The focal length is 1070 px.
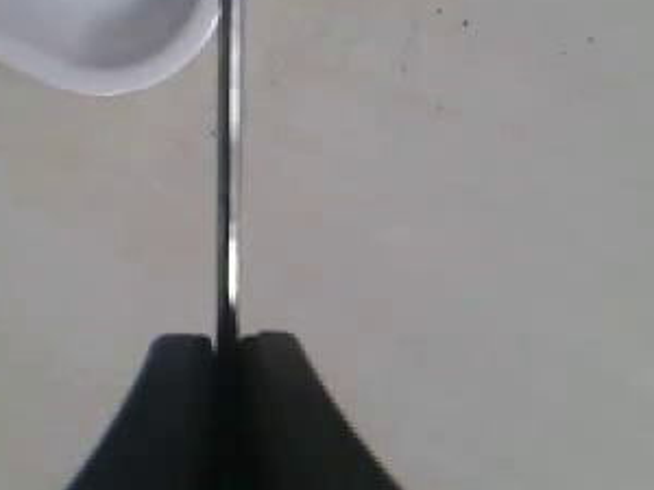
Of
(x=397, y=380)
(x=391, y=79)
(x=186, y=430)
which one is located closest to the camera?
(x=186, y=430)

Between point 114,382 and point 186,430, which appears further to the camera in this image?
point 114,382

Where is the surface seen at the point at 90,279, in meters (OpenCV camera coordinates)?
(-0.060, 0.009, 0.272)

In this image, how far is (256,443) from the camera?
9.5cm

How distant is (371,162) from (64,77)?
7.7cm

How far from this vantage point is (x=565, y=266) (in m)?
0.264

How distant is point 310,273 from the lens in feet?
0.880

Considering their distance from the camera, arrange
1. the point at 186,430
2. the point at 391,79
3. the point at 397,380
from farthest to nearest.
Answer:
the point at 397,380 > the point at 391,79 > the point at 186,430

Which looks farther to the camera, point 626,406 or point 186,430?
point 626,406

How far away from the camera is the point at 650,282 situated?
10.41 inches

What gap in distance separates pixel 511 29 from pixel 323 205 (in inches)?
2.38

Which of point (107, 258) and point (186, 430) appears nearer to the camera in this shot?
point (186, 430)

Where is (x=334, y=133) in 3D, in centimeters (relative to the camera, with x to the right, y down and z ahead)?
(0.2, -2.7, 25.8)

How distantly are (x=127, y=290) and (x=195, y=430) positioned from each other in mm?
180

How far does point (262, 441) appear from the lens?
0.095 meters

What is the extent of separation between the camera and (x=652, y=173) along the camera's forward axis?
0.257m

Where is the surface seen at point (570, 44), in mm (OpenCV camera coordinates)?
(55, -46, 250)

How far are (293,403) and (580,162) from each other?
0.172 m

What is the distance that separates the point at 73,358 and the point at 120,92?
0.234ft

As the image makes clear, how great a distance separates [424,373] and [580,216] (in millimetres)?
54

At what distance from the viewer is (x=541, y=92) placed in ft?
0.831

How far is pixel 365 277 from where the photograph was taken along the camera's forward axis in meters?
0.268

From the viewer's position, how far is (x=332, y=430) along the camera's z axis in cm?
9.7
